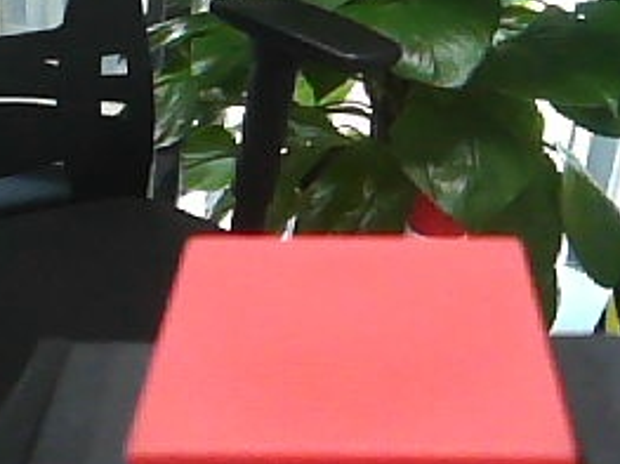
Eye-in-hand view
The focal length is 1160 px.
<question>What's nearer the camera in this picture, the magnetic block seen at (352, 455) or the spot at pixel (225, 93)?</question>
<answer>the magnetic block seen at (352, 455)</answer>
<question>camera to the spot at pixel (208, 425) distance pls</question>
<answer>about 82 mm</answer>
<question>Estimate the real-world distance between the magnetic block seen at (352, 455) and the spot at pixel (74, 429).</question>
<answer>about 25 mm</answer>
<question>If I drew a straight line from the spot at pixel (225, 93) to the spot at pixel (185, 151), how long would it be?</question>
<answer>about 324 mm</answer>
<question>How long would a straight line from the spot at pixel (67, 255) to the spot at pixel (107, 427) be?</question>
<answer>about 1104 mm</answer>
<question>For this image, determine the depth of the spot at pixel (185, 151).</question>
<answer>about 1592 mm</answer>
<question>How much distance separates the camera from the spot at pixel (107, 427)?</question>
<answer>about 92 mm</answer>
<question>Work out how far the spot at pixel (300, 241) is from the spot at pixel (208, 425).</question>
<answer>about 24 mm</answer>
